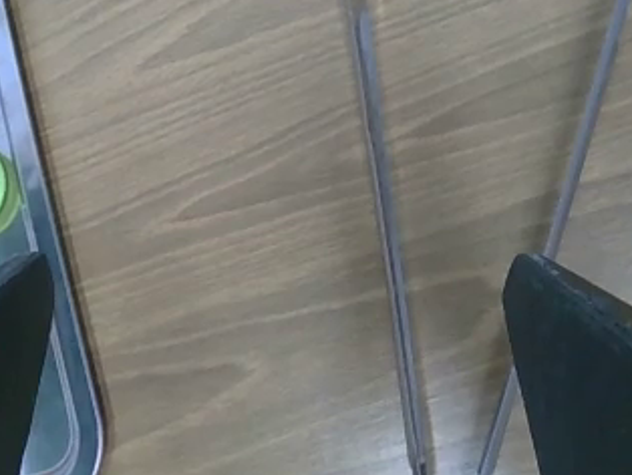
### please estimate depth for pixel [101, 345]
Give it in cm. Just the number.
34.8

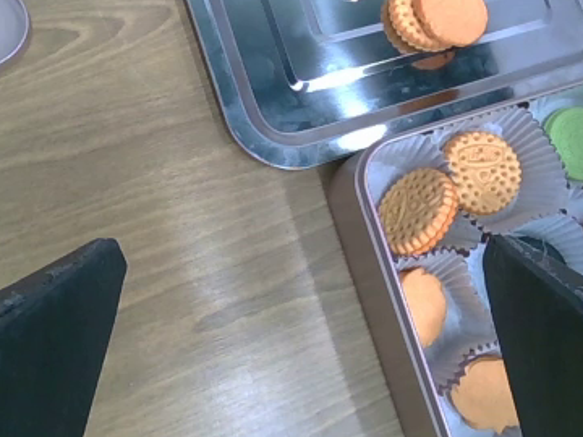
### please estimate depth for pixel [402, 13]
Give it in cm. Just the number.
35.1

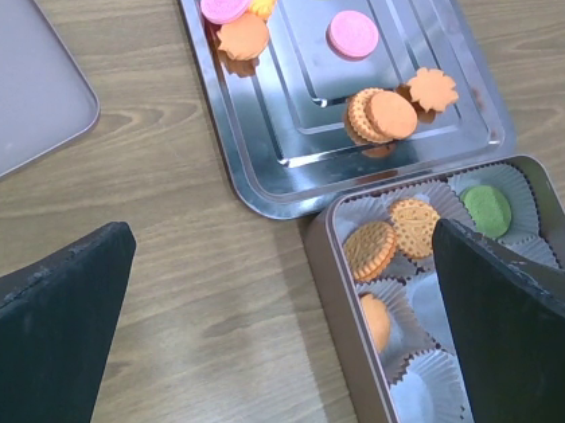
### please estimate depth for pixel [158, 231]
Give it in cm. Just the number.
37.1

